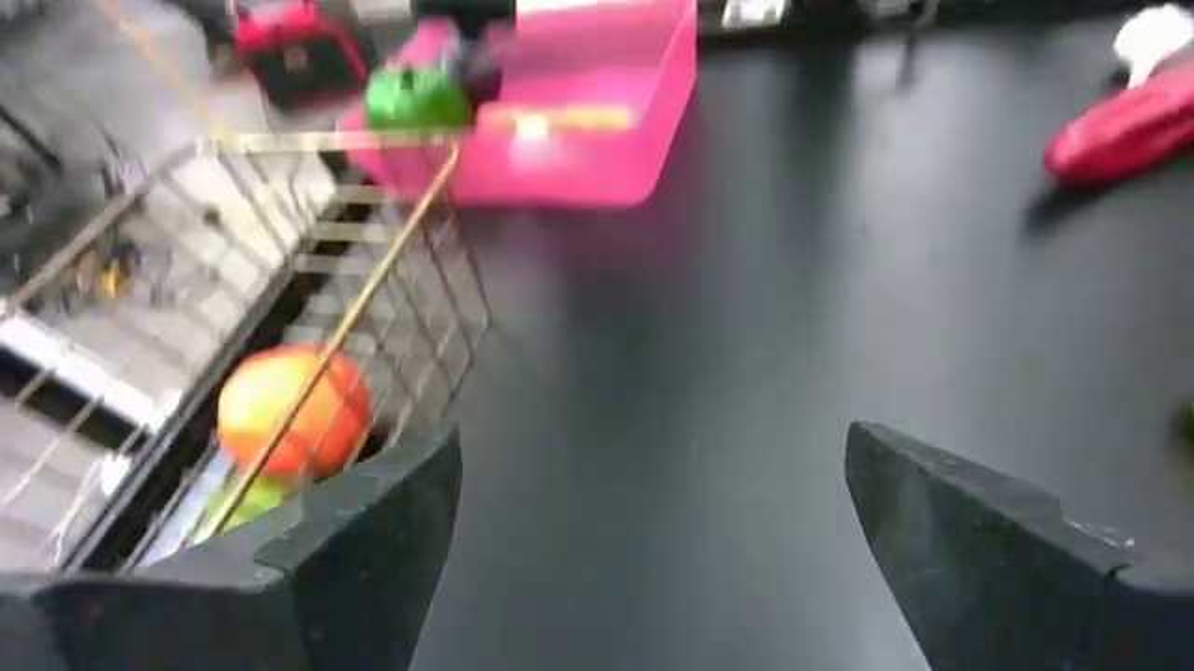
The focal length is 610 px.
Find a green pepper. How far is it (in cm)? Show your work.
Pixel: (416, 101)
Opposite edges: (364, 98), (465, 98)
Apparent span = 465 - 364 = 101 px
Actual span ~ 7.6 cm
Depth = focal length * actual span / apparent span = 610 * 7.6 / 101 = 45.9 cm
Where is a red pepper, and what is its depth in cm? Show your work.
Pixel: (1133, 129)
Opposite edges: (1112, 100), (1146, 168)
Apparent span = sqrt((1146 - 1112)**2 + (168 - 100)**2) = 76 px
Actual span ~ 4.3 cm
Depth = focal length * actual span / apparent span = 610 * 4.3 / 76 = 34.5 cm
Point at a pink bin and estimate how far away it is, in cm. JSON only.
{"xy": [594, 56], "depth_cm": 53.0}
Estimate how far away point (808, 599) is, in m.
0.252
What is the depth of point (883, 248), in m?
0.354
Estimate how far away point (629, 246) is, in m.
0.409
